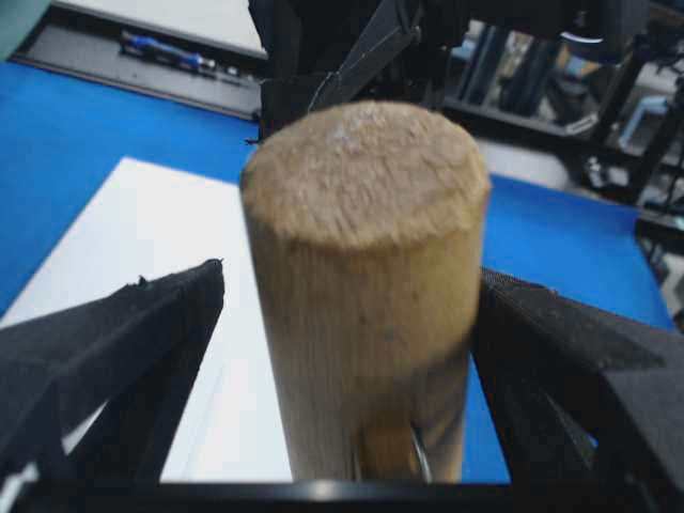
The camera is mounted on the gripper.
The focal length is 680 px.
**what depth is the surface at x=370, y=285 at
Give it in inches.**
Roughly 3.8 inches.

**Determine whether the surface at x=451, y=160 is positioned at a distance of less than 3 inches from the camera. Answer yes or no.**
no

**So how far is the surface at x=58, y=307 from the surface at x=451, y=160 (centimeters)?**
I get 41.6 centimeters.

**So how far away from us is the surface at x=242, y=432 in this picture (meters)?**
Approximately 0.418 meters.

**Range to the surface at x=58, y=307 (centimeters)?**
About 46.4 centimeters from the camera.

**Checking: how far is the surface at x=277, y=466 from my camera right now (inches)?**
Close to 15.9 inches.

